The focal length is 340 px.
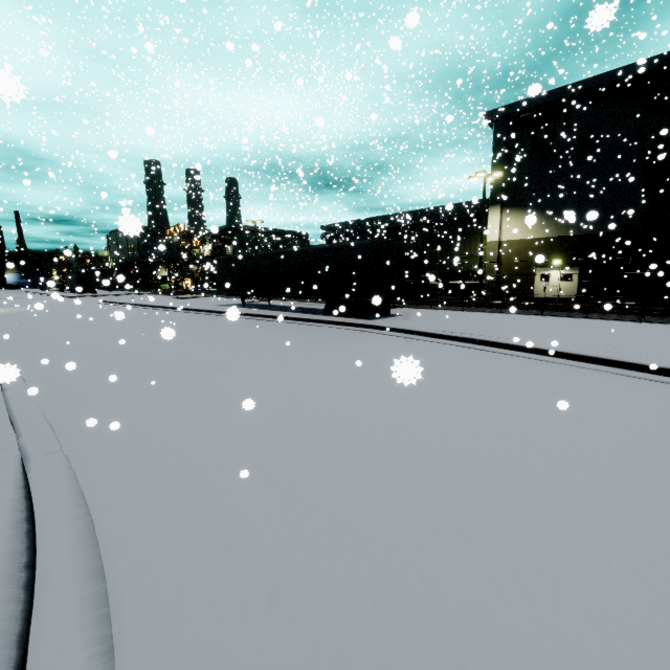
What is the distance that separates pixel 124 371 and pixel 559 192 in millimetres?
31924

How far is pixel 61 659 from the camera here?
1.96 metres

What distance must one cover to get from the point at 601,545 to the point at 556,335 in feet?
31.7

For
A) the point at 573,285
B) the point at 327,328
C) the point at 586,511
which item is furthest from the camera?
the point at 573,285

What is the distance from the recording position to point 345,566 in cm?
265

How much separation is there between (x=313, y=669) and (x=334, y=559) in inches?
30.5

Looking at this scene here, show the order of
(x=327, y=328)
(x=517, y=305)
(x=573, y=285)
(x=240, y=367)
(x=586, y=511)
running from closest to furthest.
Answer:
(x=586, y=511) < (x=240, y=367) < (x=327, y=328) < (x=517, y=305) < (x=573, y=285)

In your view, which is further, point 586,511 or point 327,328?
point 327,328

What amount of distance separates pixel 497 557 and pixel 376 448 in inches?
76.6

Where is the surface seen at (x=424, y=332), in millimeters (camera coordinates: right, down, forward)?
(3275, -96, 12258)

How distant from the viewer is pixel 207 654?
2049 millimetres

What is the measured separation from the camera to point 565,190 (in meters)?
26.4

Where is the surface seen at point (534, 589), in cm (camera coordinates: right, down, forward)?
(145, 185, 243)

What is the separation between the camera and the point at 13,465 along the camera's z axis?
3686mm

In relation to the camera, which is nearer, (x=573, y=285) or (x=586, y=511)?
(x=586, y=511)

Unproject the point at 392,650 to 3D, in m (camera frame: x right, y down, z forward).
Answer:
(0.35, 1.93, 2.04)

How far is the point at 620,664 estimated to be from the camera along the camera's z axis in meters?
1.96

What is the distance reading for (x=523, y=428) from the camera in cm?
497

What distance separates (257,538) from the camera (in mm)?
2971

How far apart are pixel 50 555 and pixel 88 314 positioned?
26.0 metres

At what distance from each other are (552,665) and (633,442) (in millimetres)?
3771

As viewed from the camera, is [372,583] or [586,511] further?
[586,511]

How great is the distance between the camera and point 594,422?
5117 millimetres
